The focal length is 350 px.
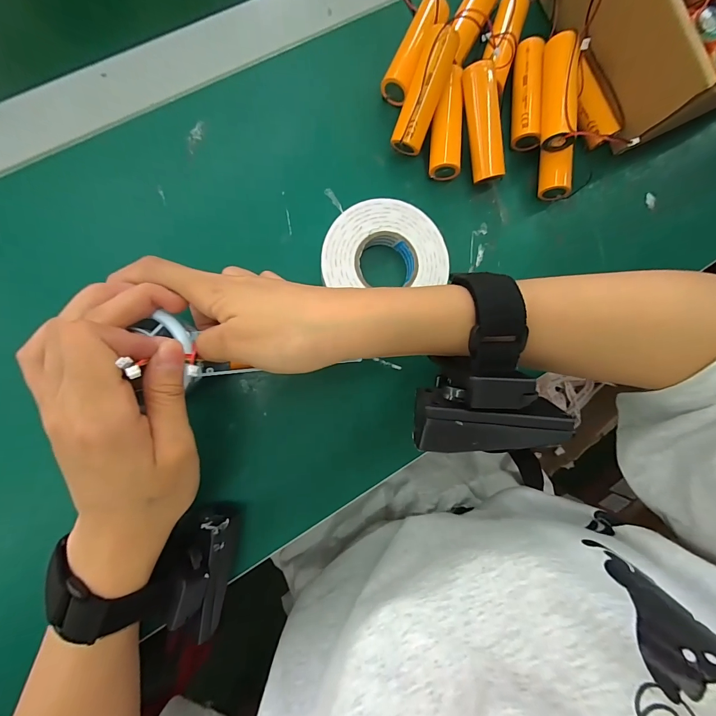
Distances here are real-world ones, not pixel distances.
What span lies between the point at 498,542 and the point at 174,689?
858mm

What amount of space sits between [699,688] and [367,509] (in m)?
0.28

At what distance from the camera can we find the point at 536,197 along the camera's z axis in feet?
0.88

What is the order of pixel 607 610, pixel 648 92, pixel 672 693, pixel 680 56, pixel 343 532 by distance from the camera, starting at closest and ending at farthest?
pixel 672 693 → pixel 607 610 → pixel 680 56 → pixel 648 92 → pixel 343 532

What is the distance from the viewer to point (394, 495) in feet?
1.16

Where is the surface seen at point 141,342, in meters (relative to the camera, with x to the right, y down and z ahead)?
(-0.096, -0.007, 0.155)

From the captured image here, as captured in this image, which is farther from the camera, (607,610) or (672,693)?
(607,610)

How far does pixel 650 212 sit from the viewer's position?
28.8 centimetres

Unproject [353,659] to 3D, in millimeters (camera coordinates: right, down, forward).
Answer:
(-2, 151, 175)

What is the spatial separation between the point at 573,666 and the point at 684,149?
39.0 cm

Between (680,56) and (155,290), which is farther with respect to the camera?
(680,56)

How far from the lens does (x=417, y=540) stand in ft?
0.76

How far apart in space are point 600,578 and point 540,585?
0.083 feet

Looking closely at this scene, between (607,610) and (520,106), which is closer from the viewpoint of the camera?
(607,610)

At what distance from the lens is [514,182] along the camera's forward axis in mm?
267

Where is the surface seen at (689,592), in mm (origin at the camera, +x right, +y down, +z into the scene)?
(155, 109, 162)

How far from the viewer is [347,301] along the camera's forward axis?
159 millimetres

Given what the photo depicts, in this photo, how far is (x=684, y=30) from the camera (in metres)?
0.21

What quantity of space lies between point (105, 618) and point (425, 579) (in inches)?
6.29

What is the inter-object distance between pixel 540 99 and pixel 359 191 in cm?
14.2

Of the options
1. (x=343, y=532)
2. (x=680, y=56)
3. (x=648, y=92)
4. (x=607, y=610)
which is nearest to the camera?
(x=607, y=610)

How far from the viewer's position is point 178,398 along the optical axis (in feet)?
0.55

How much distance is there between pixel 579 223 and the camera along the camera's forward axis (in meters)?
0.28
